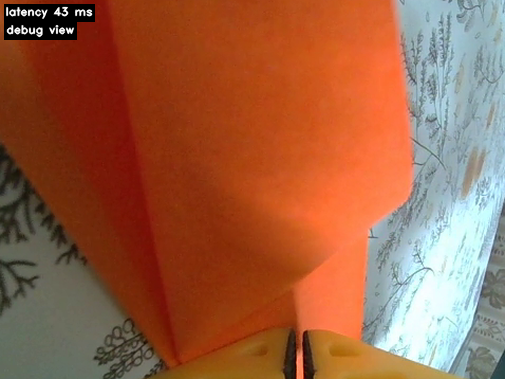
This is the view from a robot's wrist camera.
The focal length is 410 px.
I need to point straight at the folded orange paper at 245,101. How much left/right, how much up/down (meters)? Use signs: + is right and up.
(-0.009, 0.057)
